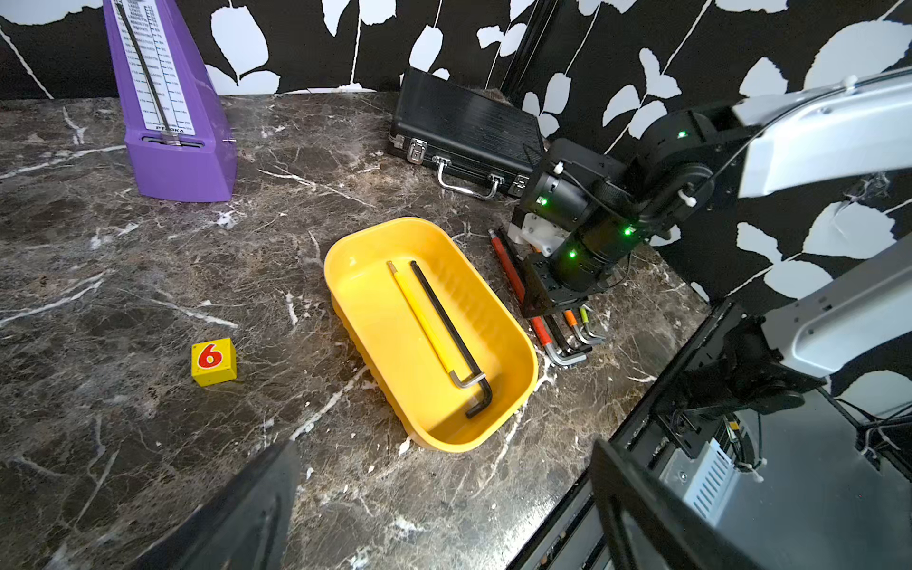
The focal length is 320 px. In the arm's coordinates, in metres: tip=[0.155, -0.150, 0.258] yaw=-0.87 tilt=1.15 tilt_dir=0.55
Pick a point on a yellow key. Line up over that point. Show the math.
Yellow key: pixel (419, 315)
Spot straight below the gripper: (360, 512)
Offset right in the image ≈ 0.040 m
Offset up in the image ≈ 0.189 m
Image right, in the arm's axes = (cos(yaw), sin(yaw)) = (cos(-0.87), sin(-0.87)) = (0.645, -0.764)
Image up, in the arm's axes = (-sin(yaw), cos(yaw)) = (0.764, 0.645)
Move = offset right * image right + offset up * image up = 0.040 * (0.645, -0.764) + 0.189 * (0.764, 0.645) = (0.170, 0.091) m
Target = tip + move = (0.155, -0.150) + (0.170, 0.091) = (0.325, -0.059) m
Length of the move = sqrt(0.170^2 + 0.091^2) = 0.193 m
Lined up already (within 0.02 m)? 0.193 >= 0.02, so no
